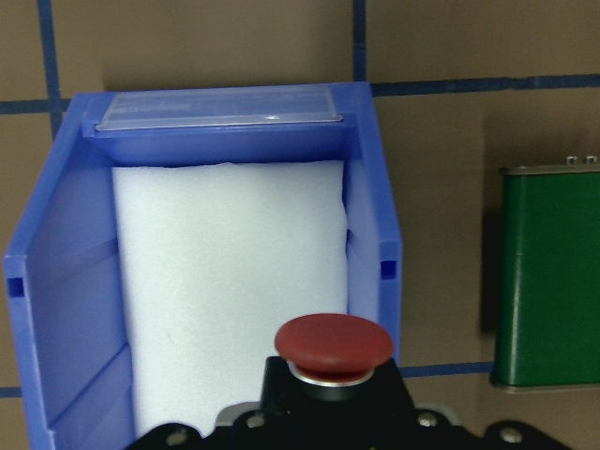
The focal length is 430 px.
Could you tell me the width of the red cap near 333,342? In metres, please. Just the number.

0.040

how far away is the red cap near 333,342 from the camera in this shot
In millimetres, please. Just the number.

148

